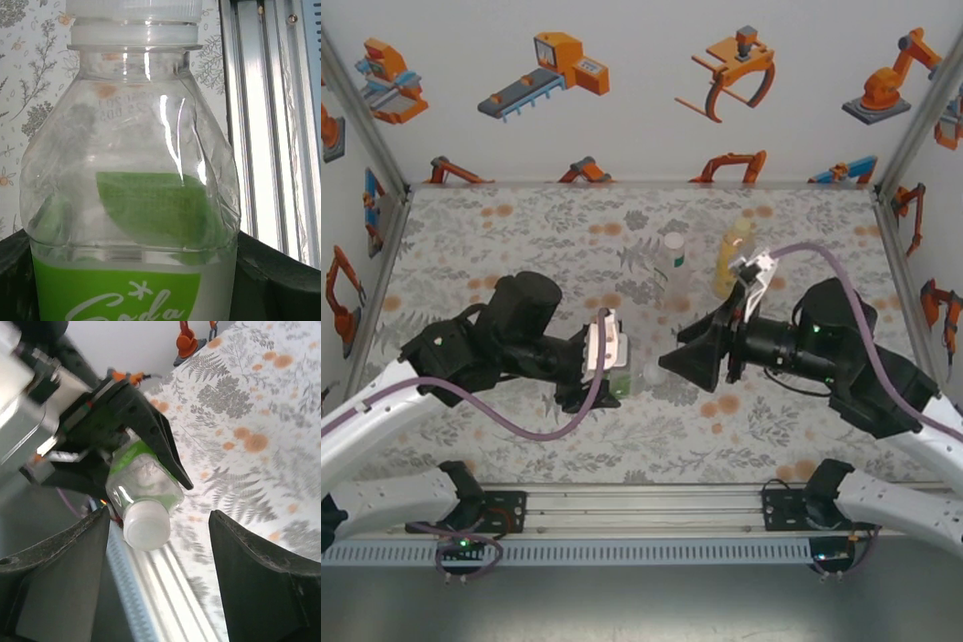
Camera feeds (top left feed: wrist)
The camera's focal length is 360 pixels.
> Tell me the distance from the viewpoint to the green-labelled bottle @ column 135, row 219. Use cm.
Estimated at 8.5 cm.
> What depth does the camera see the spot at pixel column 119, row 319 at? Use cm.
8.3 cm.
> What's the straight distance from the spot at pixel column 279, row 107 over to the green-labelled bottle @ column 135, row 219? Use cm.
Somewhere around 35.3 cm.
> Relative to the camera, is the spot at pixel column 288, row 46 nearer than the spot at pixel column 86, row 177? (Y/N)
N
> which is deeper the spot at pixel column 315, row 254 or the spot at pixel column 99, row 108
The spot at pixel column 315, row 254, by depth.
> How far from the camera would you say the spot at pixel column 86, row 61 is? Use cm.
The depth is 8.9 cm.
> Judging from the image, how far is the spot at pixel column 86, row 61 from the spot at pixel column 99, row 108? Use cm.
Somewhere around 1.2 cm.
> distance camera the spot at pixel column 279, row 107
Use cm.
40.4 cm.
